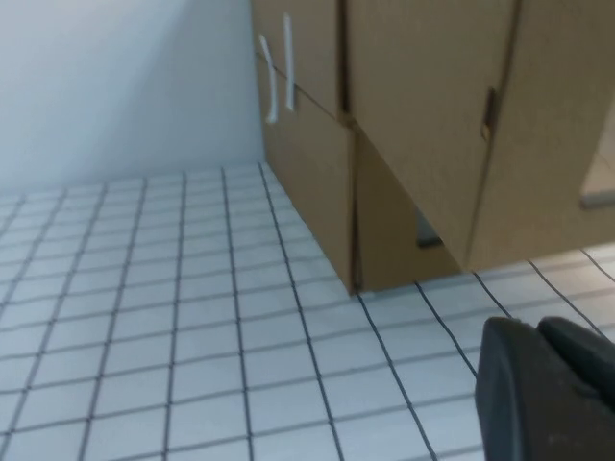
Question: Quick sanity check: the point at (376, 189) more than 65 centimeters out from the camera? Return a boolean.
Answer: false

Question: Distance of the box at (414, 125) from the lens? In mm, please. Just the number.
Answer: 283

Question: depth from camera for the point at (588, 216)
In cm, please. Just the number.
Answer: 25.5

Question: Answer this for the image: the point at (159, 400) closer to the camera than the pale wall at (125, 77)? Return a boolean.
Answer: true

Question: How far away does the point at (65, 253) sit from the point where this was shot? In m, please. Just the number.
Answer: 0.566

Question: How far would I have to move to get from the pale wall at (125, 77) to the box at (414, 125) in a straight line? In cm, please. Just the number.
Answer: 49.1

